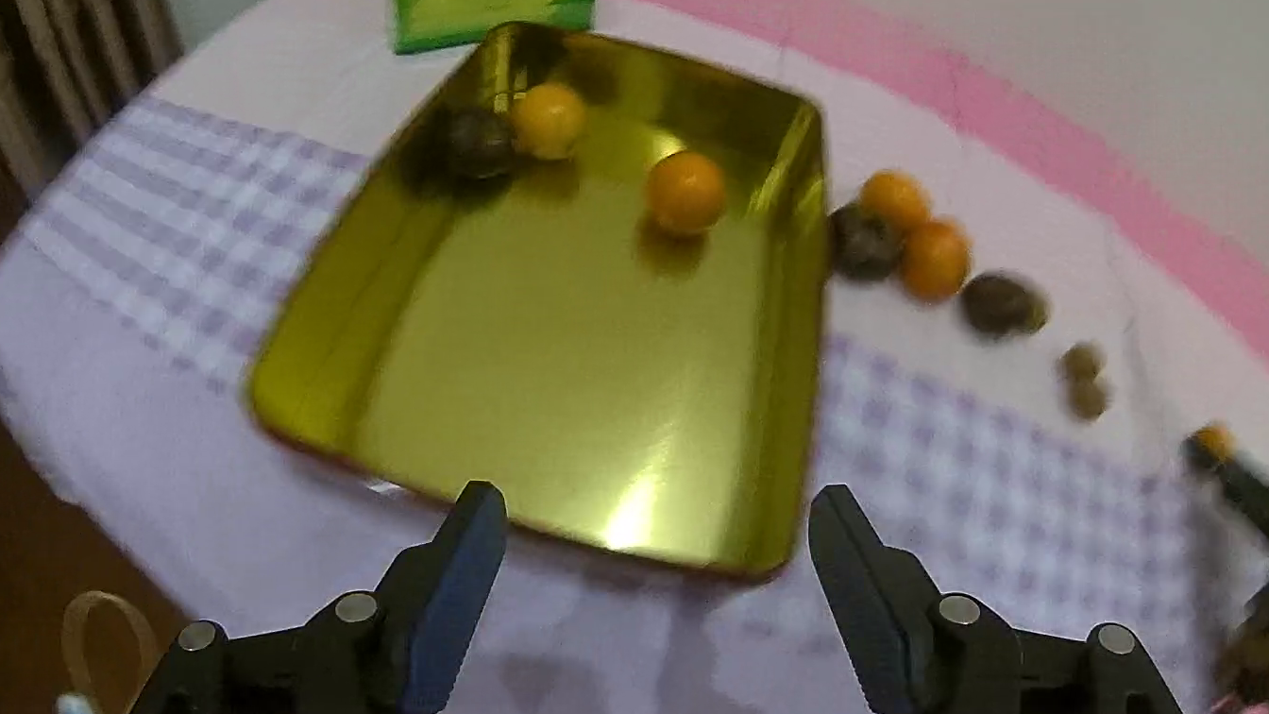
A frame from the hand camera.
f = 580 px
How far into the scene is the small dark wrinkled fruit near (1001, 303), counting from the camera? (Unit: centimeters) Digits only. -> 26.0
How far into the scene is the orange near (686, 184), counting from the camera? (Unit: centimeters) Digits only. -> 24.3
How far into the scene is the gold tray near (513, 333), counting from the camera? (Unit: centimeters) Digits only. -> 22.5
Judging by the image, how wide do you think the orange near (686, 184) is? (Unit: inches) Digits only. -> 1.4
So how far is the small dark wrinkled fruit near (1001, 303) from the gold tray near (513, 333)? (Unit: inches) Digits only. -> 9.3
